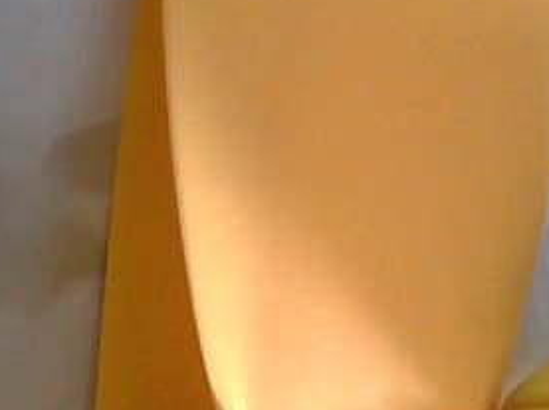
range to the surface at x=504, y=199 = 5.4 in
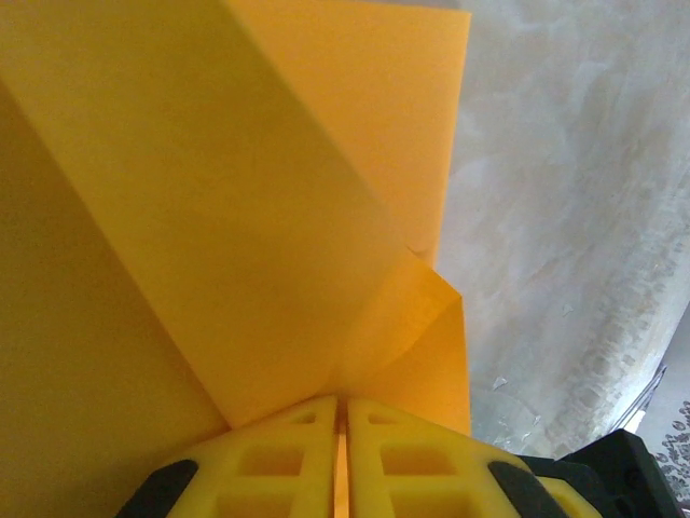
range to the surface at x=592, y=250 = 7.1 in
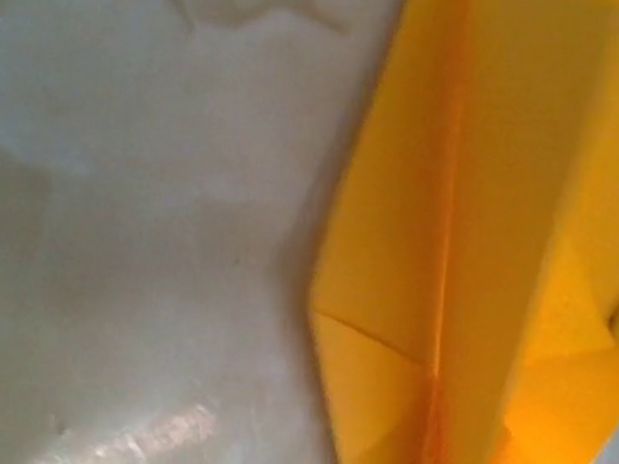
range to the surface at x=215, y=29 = 4.5 in
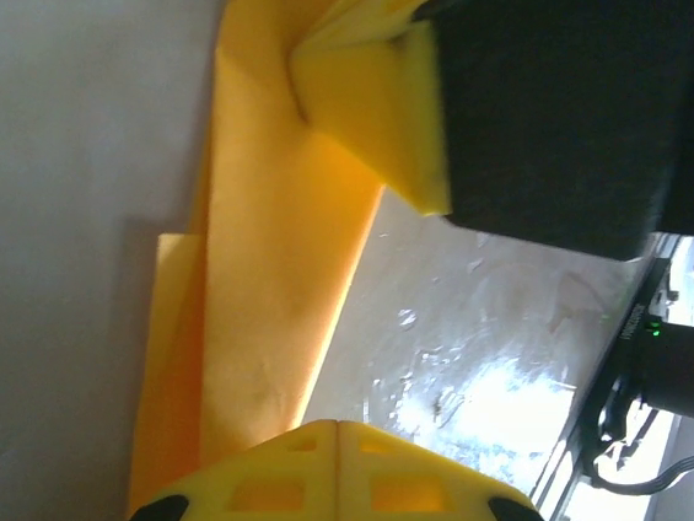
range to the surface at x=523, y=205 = 3.2 in
